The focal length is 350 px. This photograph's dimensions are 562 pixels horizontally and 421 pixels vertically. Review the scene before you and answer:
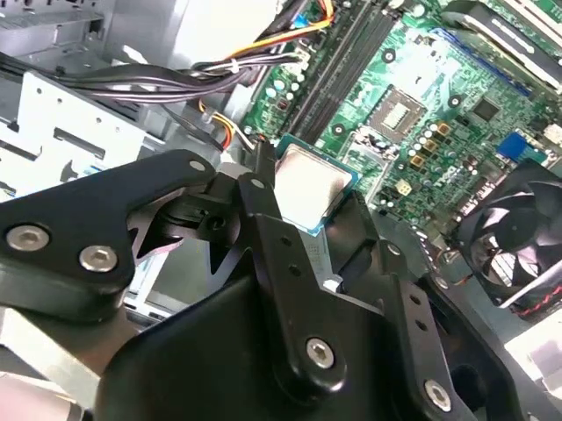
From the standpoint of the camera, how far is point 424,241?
0.39 meters

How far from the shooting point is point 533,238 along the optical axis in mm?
250

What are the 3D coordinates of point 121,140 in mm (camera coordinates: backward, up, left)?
(-182, 36, 84)

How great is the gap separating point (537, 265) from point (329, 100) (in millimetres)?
206

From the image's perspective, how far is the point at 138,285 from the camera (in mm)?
239

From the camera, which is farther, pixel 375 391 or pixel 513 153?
pixel 513 153

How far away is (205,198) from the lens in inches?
4.10

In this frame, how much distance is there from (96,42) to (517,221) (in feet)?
1.26

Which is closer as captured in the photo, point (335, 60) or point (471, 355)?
point (471, 355)

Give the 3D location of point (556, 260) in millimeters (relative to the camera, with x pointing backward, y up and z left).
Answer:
(-233, -36, -188)

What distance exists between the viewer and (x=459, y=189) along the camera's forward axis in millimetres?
357

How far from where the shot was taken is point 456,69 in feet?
0.97

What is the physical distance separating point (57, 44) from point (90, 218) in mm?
261

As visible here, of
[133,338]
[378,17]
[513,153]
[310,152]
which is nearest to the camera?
[133,338]

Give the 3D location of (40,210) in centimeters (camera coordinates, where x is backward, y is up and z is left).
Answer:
(-6.9, 0.0, 4.8)

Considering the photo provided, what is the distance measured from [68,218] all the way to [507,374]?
0.355ft

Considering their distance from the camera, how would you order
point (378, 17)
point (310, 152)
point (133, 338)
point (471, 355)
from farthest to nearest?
point (378, 17), point (310, 152), point (471, 355), point (133, 338)

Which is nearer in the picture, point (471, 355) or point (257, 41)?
point (471, 355)

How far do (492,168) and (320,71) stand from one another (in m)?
0.19

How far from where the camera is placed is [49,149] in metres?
0.19

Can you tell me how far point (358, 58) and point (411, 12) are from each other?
0.168 ft

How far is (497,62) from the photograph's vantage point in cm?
25.0

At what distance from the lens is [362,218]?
13.4 cm
